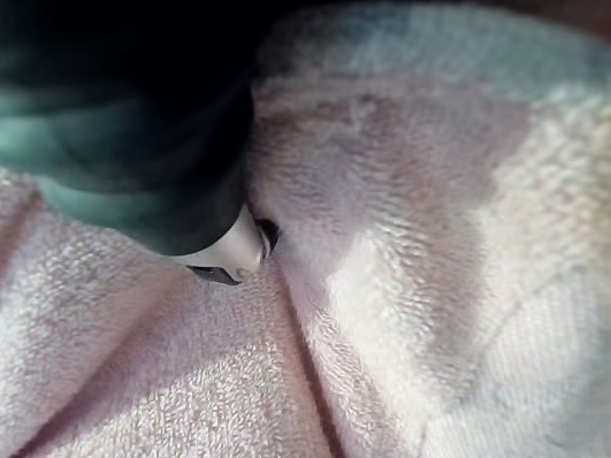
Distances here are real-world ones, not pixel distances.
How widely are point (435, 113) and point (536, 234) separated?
3.5 centimetres

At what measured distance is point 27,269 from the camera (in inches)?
2.59

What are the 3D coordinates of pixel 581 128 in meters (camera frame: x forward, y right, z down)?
(0.072, 0.053, -0.019)

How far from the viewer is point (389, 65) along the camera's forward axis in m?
0.067

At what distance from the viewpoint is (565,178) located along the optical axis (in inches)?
2.96

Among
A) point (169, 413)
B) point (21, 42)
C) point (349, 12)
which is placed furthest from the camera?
point (169, 413)

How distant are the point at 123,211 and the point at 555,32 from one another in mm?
82

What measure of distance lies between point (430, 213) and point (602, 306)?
0.141 feet

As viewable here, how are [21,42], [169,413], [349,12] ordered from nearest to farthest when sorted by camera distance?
[21,42]
[349,12]
[169,413]

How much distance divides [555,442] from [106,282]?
0.124 meters

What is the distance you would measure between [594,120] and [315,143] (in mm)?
53

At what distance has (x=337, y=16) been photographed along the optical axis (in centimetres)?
6.3

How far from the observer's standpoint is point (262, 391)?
96mm

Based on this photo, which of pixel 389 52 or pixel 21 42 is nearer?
pixel 21 42

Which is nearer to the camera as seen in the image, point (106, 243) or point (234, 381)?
point (106, 243)

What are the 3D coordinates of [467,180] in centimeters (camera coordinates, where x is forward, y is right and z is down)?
(8.0, 3.5, -1.1)

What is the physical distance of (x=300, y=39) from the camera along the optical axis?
63 mm

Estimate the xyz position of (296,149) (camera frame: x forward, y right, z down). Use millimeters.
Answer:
(73, -2, -17)

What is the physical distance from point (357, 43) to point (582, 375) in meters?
0.093

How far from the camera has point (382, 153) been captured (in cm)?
7.6

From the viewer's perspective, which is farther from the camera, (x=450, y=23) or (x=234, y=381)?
(x=234, y=381)

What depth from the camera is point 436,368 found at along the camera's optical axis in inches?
3.55

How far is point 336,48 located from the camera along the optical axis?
0.064 meters
